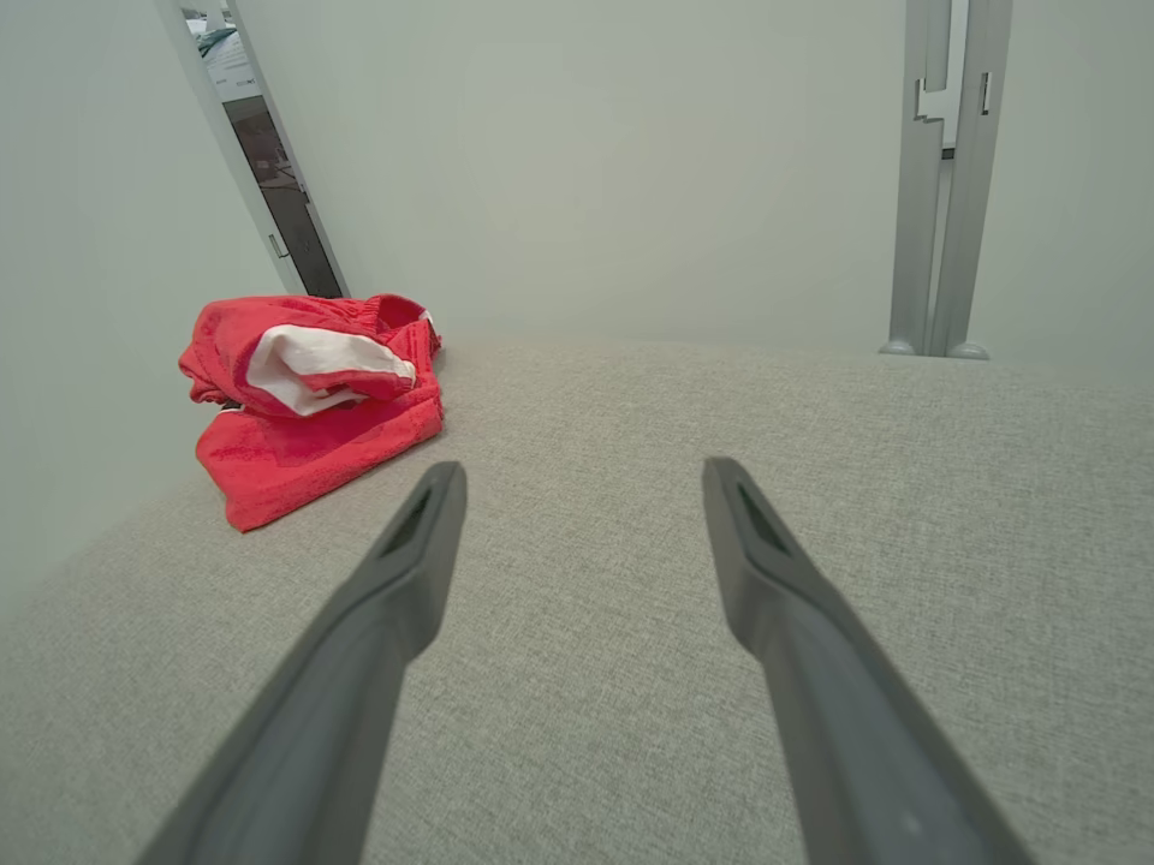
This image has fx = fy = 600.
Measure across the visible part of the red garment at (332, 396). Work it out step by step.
Physical size ≈ 15.9 cm
Endpoints: (214, 419), (434, 377)
Apparent size = √((434 − 214)² + (419 − 377)²) = 224 px
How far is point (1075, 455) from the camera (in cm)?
26.4
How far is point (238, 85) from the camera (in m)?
0.983
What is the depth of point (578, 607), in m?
0.254
